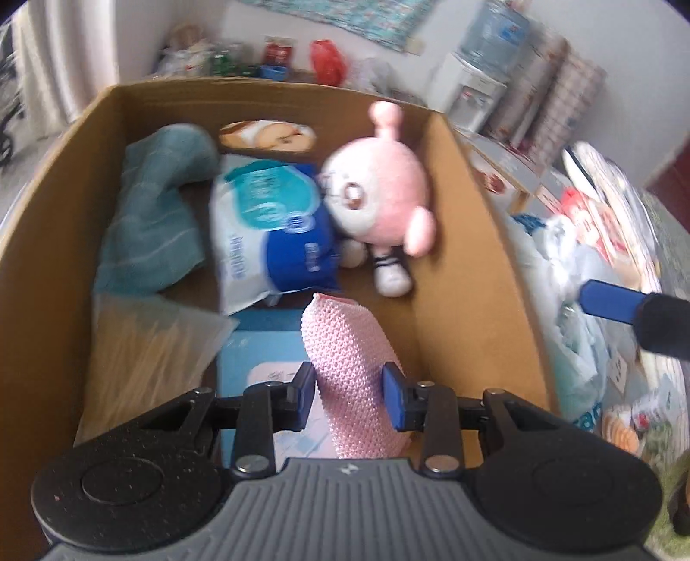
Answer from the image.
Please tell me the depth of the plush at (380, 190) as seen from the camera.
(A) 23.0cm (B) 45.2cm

A

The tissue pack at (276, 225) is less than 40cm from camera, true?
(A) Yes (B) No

A

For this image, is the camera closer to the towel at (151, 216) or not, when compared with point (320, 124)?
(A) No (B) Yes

B

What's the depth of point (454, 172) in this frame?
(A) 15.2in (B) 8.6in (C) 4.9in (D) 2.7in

B

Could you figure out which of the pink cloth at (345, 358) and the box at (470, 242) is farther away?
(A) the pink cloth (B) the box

B

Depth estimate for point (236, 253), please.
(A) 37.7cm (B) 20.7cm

B

